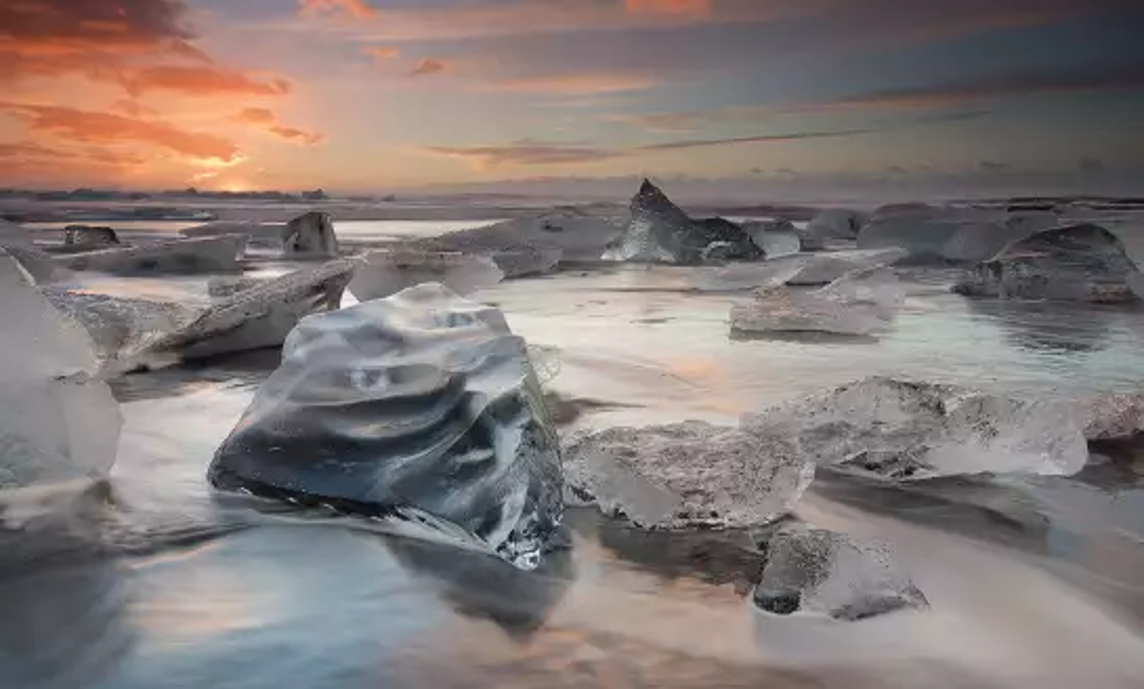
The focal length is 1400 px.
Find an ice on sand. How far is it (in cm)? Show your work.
Position in the image: (928, 429)
Edge pixels: (744, 421), (1084, 437)
Size in the image = √((1084 - 744)² + (437 - 421)²) = 340 px
Actual size ≈ 76.2 cm
Distance from the camera = focal length · actual size / size in the image = 1400 · 76.2 / 340 = 313.8 cm
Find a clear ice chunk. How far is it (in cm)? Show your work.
Position in the image: (408, 423)
Edge pixels: (257, 398), (559, 448)
Size in the image = √((559 - 257)² + (448 - 398)²) = 306 px
Actual size ≈ 62.9 cm
Distance from the camera = focal length · actual size / size in the image = 1400 · 62.9 / 306 = 287.8 cm
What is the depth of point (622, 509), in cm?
278.0
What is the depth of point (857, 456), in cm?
311.9
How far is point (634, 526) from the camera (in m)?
2.759
